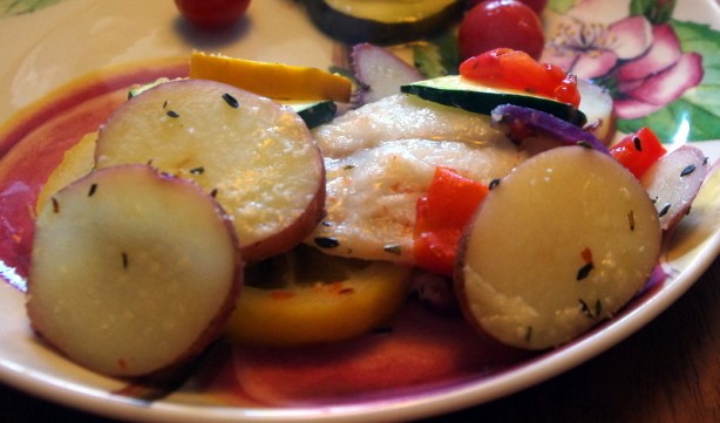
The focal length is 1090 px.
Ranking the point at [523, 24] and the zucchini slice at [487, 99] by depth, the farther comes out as the point at [523, 24].
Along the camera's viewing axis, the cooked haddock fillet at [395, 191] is 11.1 in out.
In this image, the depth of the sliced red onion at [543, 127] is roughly 11.3 in.
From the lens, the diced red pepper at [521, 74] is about 12.1 in away.
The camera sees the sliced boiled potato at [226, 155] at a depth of 10.3 in.
